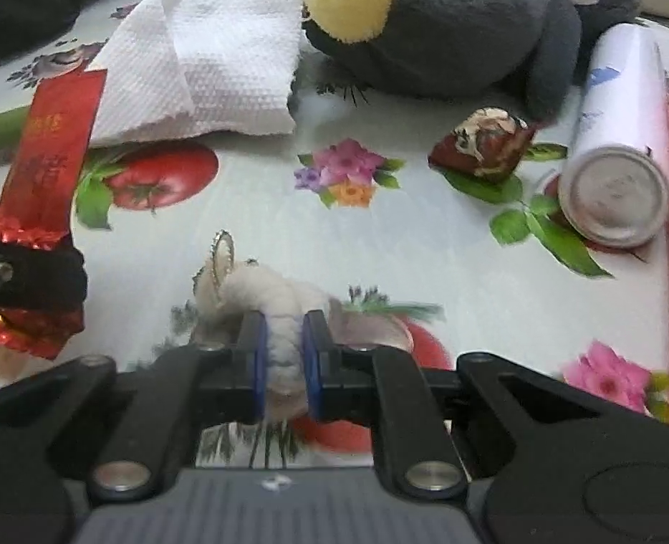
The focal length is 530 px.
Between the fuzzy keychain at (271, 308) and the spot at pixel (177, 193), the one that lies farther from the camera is the spot at pixel (177, 193).
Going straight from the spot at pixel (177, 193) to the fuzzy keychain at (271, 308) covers sixteen centimetres.
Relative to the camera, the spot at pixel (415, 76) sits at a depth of twenty-nine centimetres.
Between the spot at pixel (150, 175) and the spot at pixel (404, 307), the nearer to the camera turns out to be the spot at pixel (404, 307).
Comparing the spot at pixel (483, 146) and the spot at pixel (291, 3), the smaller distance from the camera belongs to the spot at pixel (483, 146).
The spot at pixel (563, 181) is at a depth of twenty-four centimetres.
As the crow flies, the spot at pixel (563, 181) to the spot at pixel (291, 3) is nineteen centimetres.
